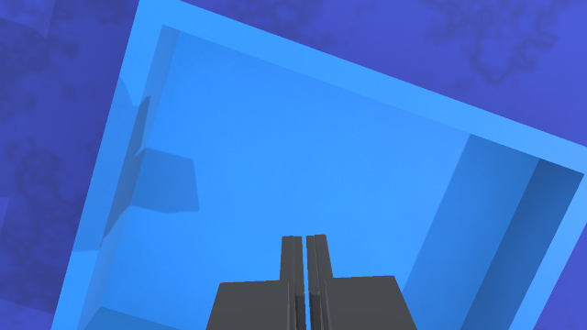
> Advance the TCP 3 in along its approach direction: would it remain short of the tray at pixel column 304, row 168? (yes/no)
No
> How far would the fingers have to move in a straight line to touch the spot at pixel column 285, row 79?
Approx. 2.4 in
> How far should the end effector advance along its axis to be level with the spot at pixel column 175, row 124?
Approx. 1.5 in
> is the spot at pixel column 111, row 59 more right than the gripper fingers
(yes/no)
No
> What left-right and up-down translation of the end effector aligns it with the spot at pixel column 175, row 124, leaving depth alone?
Left: 1.7 in, up: 1.3 in
> Up or down from the gripper's aim in the wrist cam: how far to the tray?
Up: 0.7 in
